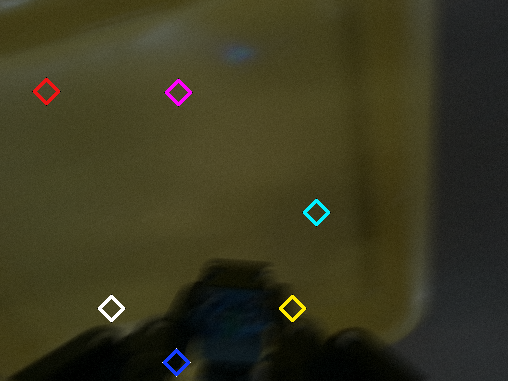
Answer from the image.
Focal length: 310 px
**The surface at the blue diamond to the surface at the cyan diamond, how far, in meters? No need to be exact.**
0.13 m

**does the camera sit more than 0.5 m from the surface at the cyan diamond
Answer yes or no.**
No

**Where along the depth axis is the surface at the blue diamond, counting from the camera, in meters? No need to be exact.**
0.12 m

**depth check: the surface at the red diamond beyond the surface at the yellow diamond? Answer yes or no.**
No

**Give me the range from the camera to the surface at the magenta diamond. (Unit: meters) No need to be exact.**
0.17 m

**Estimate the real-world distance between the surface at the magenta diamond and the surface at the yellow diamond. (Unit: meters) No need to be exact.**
0.18 m

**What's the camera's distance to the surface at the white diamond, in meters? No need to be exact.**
0.24 m

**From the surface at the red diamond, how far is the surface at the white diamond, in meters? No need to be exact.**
0.17 m

